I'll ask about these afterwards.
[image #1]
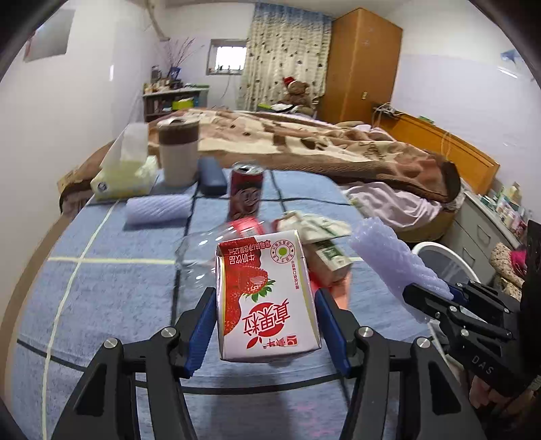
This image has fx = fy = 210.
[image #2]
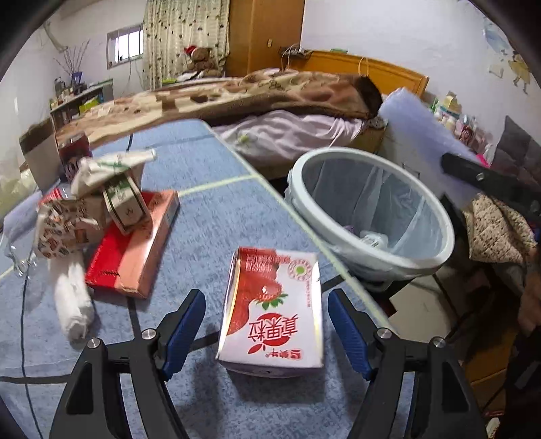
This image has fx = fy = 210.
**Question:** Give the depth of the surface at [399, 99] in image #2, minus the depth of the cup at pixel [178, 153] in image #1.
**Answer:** -9.1 inches

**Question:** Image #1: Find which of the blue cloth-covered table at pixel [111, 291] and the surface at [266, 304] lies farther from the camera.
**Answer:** the blue cloth-covered table at pixel [111, 291]

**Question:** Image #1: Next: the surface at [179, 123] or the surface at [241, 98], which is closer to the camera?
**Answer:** the surface at [179, 123]

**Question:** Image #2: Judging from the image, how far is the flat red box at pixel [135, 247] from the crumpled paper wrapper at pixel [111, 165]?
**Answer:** 3.3 inches

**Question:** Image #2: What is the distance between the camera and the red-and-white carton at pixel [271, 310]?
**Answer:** 4.0 inches

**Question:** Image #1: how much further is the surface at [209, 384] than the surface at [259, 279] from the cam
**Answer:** 1.4 inches

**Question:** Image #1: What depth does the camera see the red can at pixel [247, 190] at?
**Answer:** 11.6 inches

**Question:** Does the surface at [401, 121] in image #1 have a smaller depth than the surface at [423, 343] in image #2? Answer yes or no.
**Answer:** no

